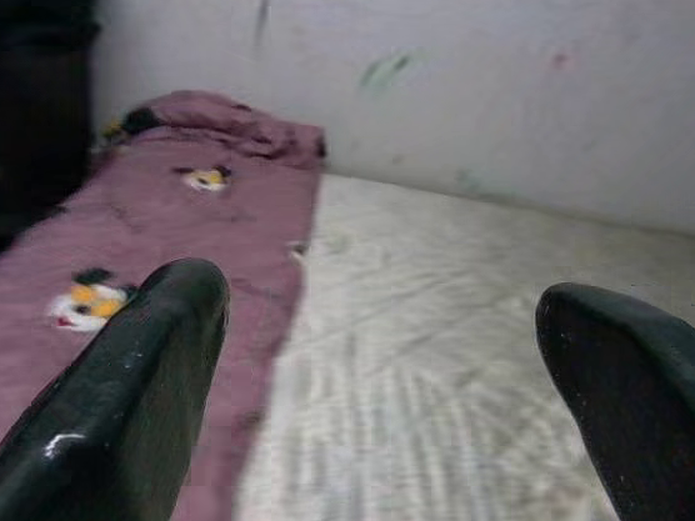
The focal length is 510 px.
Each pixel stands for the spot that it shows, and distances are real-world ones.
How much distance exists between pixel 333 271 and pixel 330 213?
260 mm

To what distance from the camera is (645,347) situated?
0.070m

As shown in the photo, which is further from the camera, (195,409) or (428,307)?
(428,307)

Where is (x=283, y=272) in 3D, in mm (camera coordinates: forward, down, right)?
(843, 21, -107)

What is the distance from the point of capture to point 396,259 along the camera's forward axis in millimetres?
1019

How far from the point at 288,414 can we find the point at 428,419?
0.181 metres

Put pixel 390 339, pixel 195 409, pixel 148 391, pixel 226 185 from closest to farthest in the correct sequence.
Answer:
1. pixel 148 391
2. pixel 195 409
3. pixel 390 339
4. pixel 226 185

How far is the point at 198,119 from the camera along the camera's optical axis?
1242mm

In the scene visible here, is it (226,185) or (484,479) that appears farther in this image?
(226,185)

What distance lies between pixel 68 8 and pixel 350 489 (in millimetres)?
975

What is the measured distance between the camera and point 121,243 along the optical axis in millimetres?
840

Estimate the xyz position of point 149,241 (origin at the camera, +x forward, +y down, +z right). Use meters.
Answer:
(0.856, -0.032, -0.334)

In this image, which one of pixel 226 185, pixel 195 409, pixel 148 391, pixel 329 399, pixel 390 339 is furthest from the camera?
pixel 226 185

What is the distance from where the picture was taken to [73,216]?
2.890 feet

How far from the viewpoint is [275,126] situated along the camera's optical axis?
1.258 metres

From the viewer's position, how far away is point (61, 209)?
908 millimetres

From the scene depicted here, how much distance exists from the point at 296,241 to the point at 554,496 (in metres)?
0.585

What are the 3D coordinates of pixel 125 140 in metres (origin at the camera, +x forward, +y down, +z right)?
(1.229, -0.290, -0.536)

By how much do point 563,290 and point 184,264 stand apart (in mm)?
72

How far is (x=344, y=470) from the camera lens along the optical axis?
564 mm

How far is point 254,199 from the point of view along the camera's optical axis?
1062 mm

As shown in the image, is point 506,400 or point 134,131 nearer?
point 506,400

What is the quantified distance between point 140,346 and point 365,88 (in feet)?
4.318
